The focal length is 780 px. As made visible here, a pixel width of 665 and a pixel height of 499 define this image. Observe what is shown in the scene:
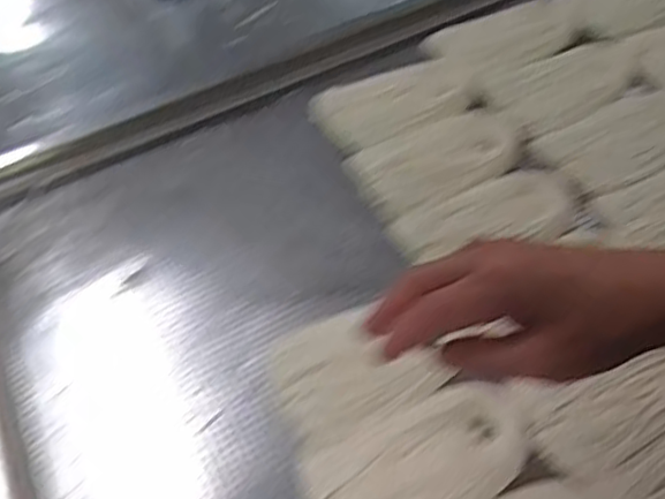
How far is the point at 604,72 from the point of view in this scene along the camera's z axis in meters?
0.73

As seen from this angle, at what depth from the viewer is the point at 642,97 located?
0.72 m

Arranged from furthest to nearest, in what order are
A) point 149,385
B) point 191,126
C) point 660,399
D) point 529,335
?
point 191,126 > point 149,385 > point 660,399 > point 529,335

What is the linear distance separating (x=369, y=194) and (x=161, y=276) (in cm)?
18.7

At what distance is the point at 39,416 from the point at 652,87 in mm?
603

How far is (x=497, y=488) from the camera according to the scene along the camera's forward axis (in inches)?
19.43

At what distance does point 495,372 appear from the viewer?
402 mm

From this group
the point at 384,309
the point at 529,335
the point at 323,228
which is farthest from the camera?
the point at 323,228

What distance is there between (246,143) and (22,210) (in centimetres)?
20.5

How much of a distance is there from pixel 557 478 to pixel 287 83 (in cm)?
43.6

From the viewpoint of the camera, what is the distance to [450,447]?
51.3cm

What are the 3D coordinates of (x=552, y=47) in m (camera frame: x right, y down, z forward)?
(0.219, -0.201, 0.772)

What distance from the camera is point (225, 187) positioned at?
28.52 inches

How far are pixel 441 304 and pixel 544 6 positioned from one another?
523 mm

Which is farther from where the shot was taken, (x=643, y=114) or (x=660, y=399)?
(x=643, y=114)

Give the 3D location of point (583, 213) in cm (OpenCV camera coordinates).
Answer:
(20.4, -2.9, 62.7)

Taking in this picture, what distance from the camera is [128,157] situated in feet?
2.42

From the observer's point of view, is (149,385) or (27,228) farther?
(27,228)

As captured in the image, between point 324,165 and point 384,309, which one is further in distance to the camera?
point 324,165

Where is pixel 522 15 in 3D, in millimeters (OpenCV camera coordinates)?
(193, -238, 789)

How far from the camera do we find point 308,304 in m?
0.61

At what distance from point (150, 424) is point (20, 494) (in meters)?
0.09

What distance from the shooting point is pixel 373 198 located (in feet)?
2.17
